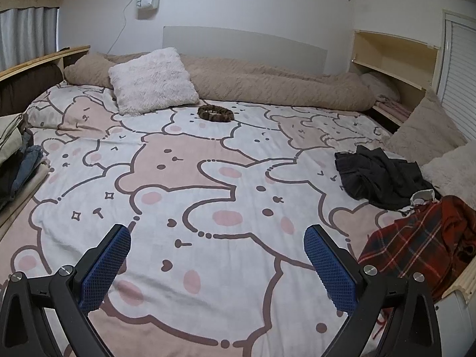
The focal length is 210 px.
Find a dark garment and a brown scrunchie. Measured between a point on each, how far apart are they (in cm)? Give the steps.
Dark garment: pixel (380, 178), depth ≈ 46.0 cm
Brown scrunchie: pixel (215, 113), depth ≈ 88.2 cm
Difference across the image ≈ 54.7 cm
Depth difference = 88.2 - 46.0 = 42.2 cm
Distance = √(difference across the image² + depth difference²) = √(54.7² + 42.2²) = 69.1 cm
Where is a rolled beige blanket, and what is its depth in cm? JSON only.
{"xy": [283, 81], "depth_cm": 108.1}
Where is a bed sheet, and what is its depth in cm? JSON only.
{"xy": [216, 171], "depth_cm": 55.7}
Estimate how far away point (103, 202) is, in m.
0.41
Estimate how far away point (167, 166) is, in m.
0.56
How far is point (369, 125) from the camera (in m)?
0.97
